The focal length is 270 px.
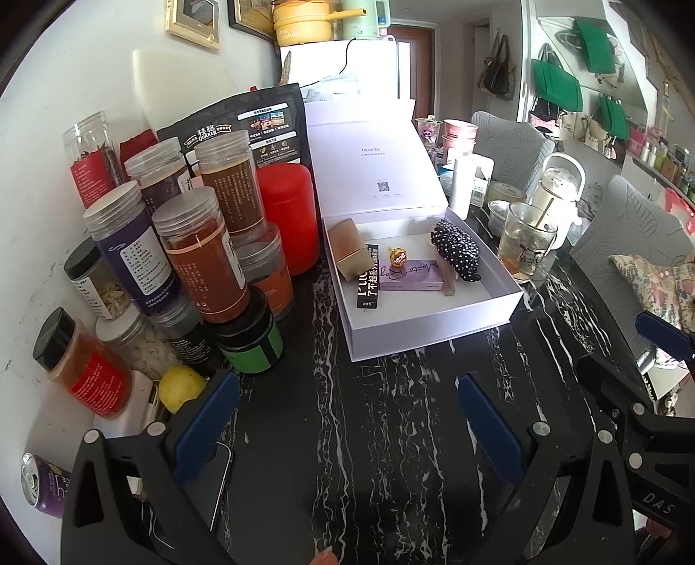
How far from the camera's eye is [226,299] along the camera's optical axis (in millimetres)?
226

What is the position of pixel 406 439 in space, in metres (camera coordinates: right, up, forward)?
(0.059, -0.142, 0.229)

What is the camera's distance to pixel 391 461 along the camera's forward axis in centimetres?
21.4

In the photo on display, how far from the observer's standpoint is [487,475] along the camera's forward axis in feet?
0.620

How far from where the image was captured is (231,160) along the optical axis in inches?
8.46

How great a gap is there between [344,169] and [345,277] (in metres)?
0.205

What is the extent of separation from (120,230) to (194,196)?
70mm

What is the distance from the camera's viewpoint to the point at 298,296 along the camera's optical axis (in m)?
0.370

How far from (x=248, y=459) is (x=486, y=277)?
1.253 ft

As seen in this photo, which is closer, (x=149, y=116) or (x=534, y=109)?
(x=149, y=116)

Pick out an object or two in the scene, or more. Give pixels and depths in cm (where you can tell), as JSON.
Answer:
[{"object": "lemon", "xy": [180, 387], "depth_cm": 22.3}, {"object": "black dotted hair tie", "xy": [456, 249]}, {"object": "can", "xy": [41, 482]}, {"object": "red canister", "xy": [287, 217], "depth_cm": 32.5}, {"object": "phone", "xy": [213, 486], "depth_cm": 19.0}, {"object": "black bar", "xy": [367, 283], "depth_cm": 35.0}]

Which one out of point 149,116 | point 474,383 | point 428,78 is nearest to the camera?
point 474,383

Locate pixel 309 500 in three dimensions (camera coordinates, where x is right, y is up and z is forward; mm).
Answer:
(-33, -189, 189)

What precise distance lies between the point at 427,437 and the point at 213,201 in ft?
0.941

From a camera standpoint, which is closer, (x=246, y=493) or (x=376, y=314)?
(x=246, y=493)

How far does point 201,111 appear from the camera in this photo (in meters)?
0.278

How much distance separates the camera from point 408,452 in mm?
219

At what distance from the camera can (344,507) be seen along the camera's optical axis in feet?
0.604
